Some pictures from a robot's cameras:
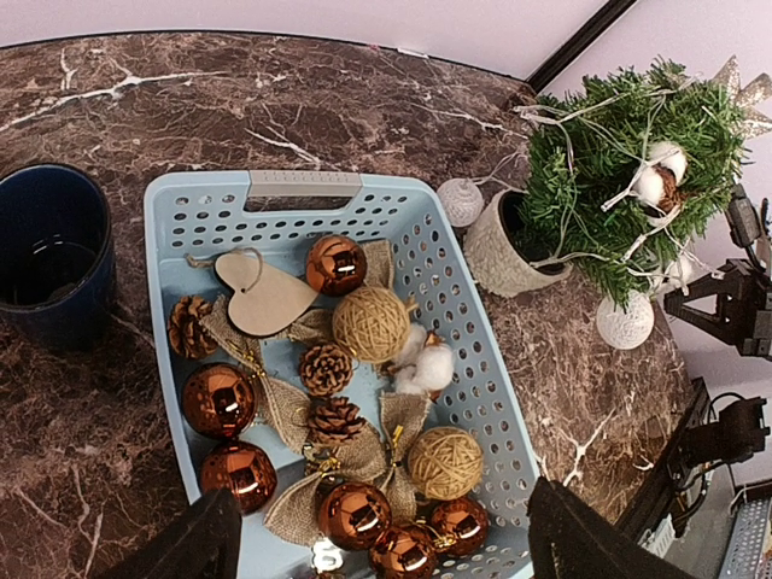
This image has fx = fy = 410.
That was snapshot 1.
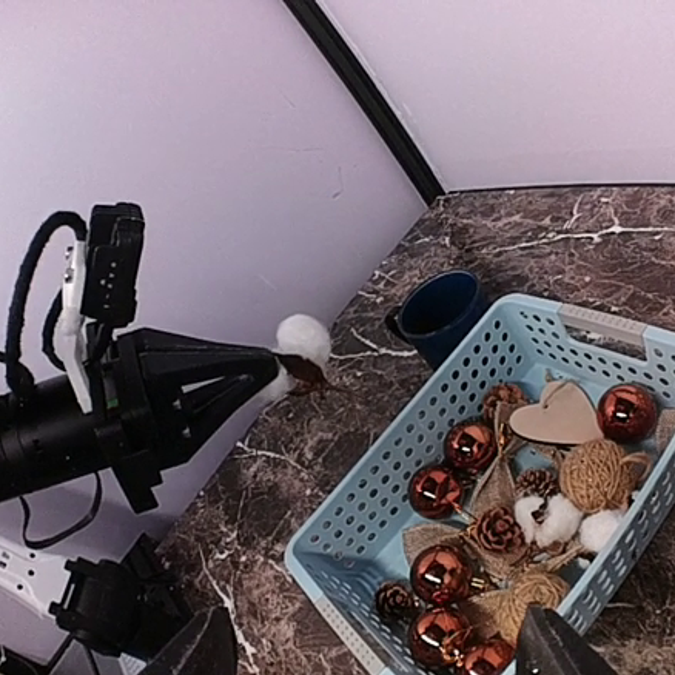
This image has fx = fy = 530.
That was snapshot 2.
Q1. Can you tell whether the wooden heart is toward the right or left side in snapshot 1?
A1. left

